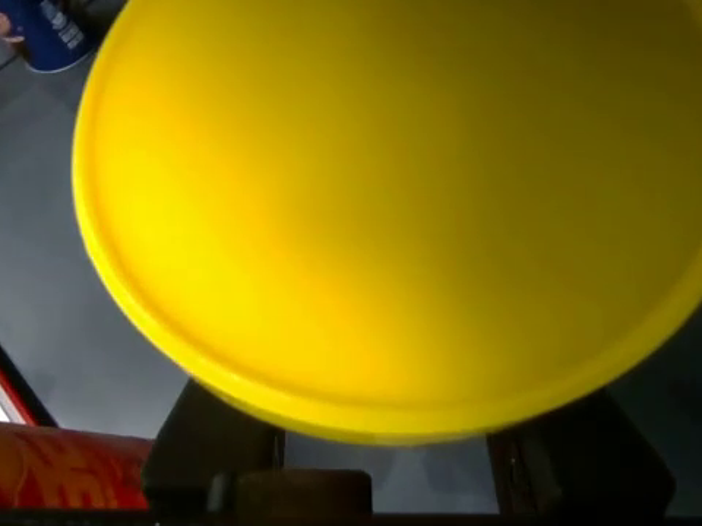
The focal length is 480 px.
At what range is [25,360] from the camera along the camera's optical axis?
281mm

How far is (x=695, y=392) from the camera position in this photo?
0.782ft

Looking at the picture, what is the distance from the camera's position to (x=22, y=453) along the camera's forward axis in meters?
0.128

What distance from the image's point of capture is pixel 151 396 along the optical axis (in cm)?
26.5

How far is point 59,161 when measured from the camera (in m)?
0.348

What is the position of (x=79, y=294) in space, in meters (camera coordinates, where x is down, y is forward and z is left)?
(0.020, 0.297, 0.170)

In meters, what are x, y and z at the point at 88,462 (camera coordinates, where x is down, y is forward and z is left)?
(0.063, 0.149, 0.083)

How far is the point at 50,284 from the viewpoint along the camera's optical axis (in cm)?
30.3

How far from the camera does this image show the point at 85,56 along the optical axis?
37.0cm

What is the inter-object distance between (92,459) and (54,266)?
0.200 m

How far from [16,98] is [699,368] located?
494 mm

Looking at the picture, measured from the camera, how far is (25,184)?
1.118 feet

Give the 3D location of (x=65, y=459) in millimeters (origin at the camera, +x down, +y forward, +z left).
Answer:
(59, 142, 86)

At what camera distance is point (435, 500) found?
0.751ft

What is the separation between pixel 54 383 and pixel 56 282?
67mm
